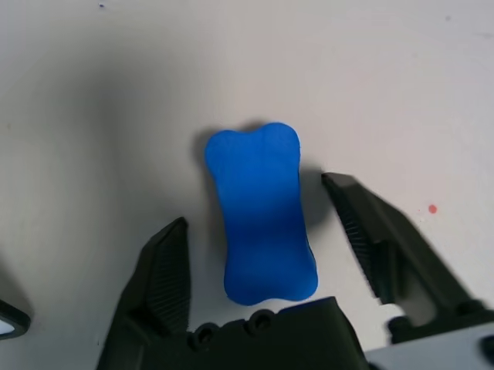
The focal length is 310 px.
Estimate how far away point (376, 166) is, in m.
0.144
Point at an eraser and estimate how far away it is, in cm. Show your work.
Position in the image: (262, 224)
Opposite edges: (249, 131), (272, 298)
Span in the image = sqrt((272 - 249)^2 + (298 - 131)^2) = 169 px
Actual span: about 7.2 cm
Distance = focal length * actual span / span in the image = 310 * 7.2 / 169 = 13.2 cm
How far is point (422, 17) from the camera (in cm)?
13.5
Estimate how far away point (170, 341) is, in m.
0.068
